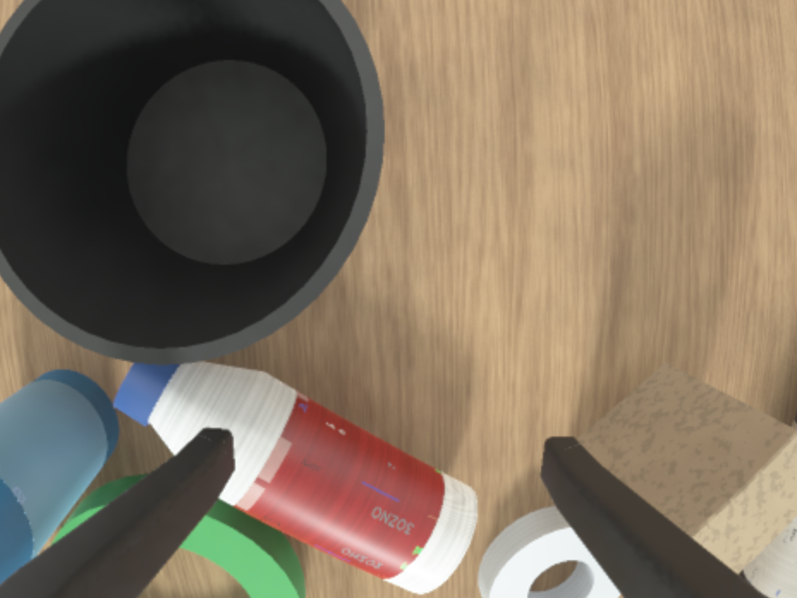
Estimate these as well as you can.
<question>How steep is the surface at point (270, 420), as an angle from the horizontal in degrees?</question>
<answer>47 degrees</answer>
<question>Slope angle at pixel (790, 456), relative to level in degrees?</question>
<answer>1 degree</answer>
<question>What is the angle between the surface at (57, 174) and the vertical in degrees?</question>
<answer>5 degrees</answer>
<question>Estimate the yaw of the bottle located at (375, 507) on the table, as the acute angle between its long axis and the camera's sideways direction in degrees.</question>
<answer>34 degrees</answer>
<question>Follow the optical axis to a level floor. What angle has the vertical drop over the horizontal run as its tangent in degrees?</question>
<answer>78 degrees</answer>
